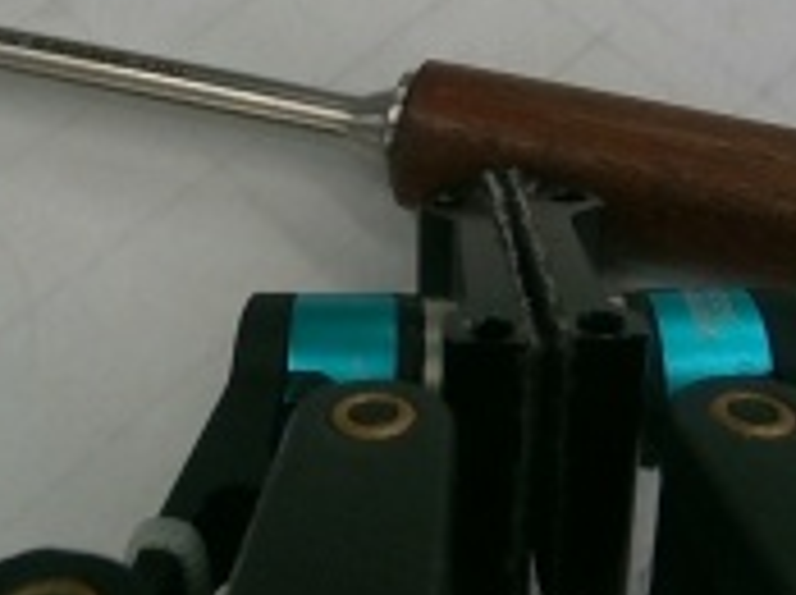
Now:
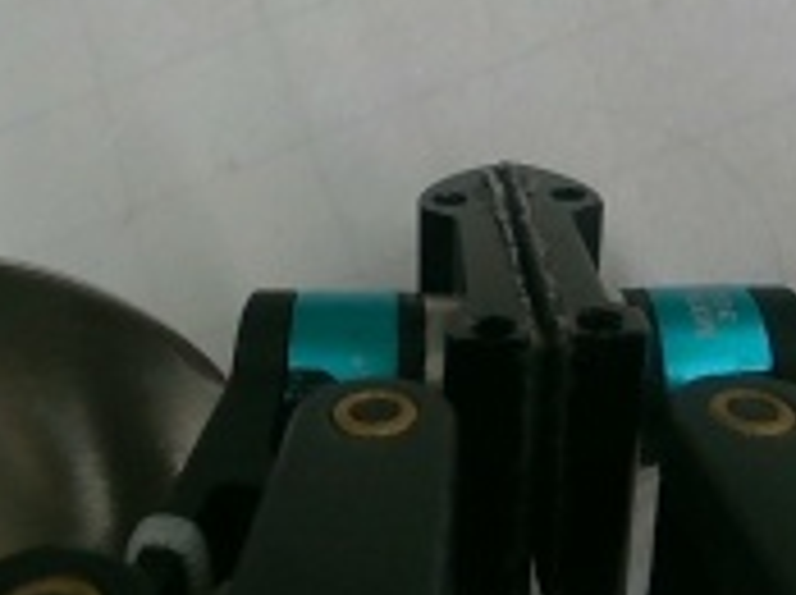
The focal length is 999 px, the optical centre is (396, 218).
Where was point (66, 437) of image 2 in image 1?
out of view
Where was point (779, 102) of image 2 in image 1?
[21, 153]
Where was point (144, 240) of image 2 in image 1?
out of view
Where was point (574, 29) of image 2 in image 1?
out of view
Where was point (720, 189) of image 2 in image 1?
out of view
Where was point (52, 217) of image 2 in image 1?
out of view
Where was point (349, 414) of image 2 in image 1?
on the gripper
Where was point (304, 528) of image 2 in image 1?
on the gripper
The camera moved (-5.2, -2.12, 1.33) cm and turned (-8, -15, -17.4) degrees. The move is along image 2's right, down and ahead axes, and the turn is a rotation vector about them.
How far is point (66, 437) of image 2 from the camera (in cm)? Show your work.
In image 1: out of view, so can't triangulate
Depth ~ 9.5 cm
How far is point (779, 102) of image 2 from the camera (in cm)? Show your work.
In image 1: (21, 153)
Lens distortion: small
Without the rotation = (21, 153) rotated by (8, 15, 17.4) degrees = (345, -48)
Parallax in x = 345 - 779 = -434 px
Pixels from centre = 345 - 396 = -51 px
Depth = (focal length * move right - pixels from centre * move ahead) / parallax = (999 * (-5.2) - (-51) * 1.33) / (-434) = (-5194.8 - (-67.83)) / (-434) = -5126.97 / (-434) = 11.8 cm
